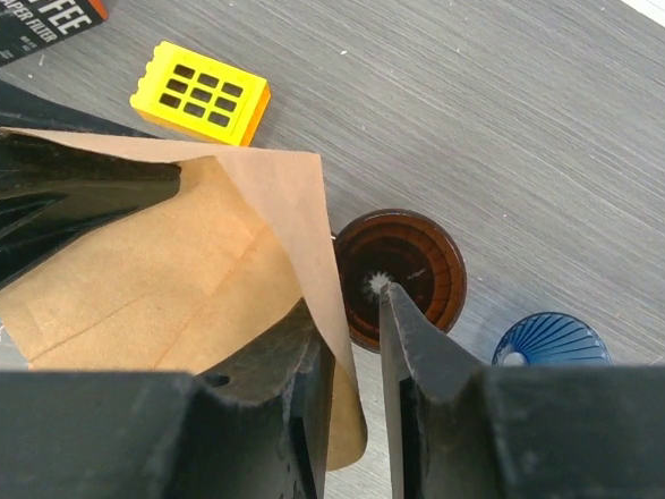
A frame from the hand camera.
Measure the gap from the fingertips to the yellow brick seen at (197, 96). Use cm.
32.5cm
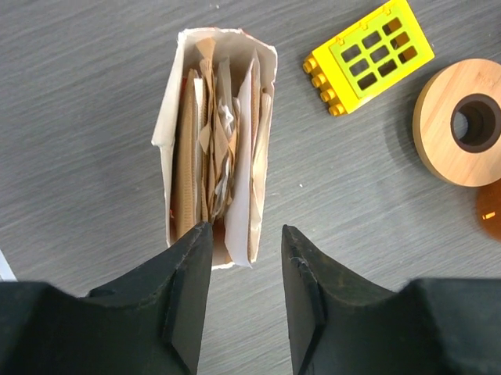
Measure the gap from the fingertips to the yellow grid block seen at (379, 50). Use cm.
23.9cm
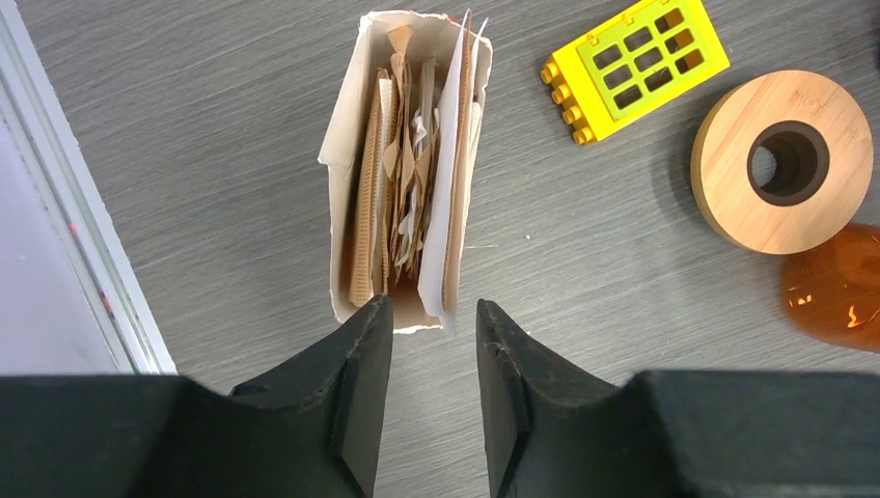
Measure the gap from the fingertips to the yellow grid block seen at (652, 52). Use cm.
24.3cm
